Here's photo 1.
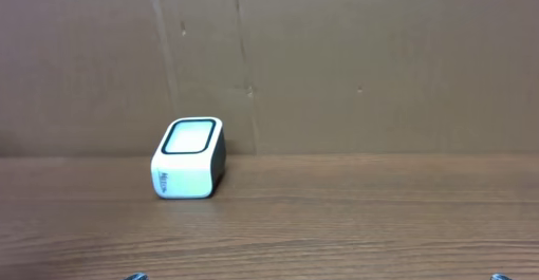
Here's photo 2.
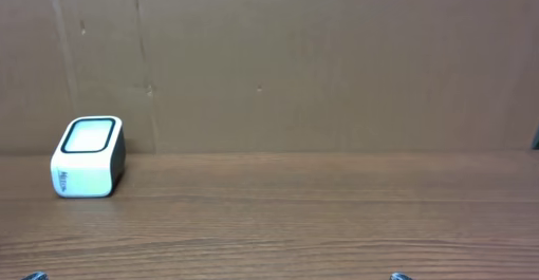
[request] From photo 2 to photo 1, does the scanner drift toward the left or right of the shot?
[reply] right
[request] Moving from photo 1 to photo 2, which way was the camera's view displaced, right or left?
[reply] right
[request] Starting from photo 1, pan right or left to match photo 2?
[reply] right
